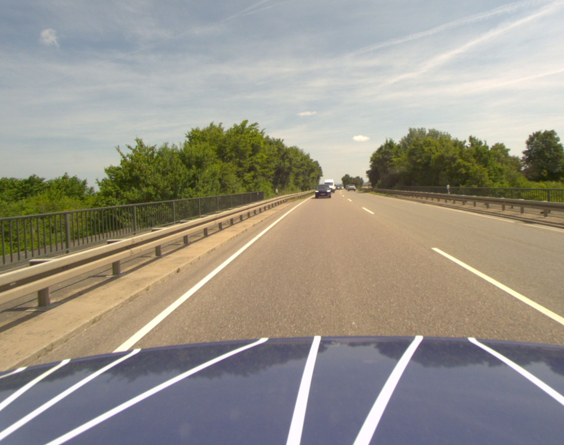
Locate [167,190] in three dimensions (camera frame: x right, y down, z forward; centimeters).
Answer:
(-702, -209, 1971)

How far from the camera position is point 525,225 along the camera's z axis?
10.1 meters

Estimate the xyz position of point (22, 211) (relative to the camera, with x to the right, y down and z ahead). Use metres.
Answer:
(-21.86, -1.15, 28.73)

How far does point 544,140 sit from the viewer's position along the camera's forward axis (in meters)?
52.4

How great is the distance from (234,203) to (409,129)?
127 feet

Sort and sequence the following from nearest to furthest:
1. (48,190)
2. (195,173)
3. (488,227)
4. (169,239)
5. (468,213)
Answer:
(169,239), (488,227), (468,213), (195,173), (48,190)

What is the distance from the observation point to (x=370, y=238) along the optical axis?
342 inches

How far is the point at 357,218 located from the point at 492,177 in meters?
22.7

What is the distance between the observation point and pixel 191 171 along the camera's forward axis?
2001 centimetres

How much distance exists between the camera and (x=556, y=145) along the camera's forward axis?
52.1 meters

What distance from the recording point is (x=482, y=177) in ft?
85.8

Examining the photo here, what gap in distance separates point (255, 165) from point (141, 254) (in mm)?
24655

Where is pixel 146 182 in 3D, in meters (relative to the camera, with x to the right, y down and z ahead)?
(-8.79, -2.70, 20.91)

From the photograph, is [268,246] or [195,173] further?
[195,173]

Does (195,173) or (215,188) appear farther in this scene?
(215,188)

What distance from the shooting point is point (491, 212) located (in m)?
13.2

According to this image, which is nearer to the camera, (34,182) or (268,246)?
(268,246)

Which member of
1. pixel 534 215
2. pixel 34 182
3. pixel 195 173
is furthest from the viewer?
pixel 34 182

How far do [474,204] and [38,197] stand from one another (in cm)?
4029

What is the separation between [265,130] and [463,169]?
66.0 ft

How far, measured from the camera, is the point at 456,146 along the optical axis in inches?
1198

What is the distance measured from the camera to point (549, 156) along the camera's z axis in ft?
168

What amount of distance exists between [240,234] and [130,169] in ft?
41.4
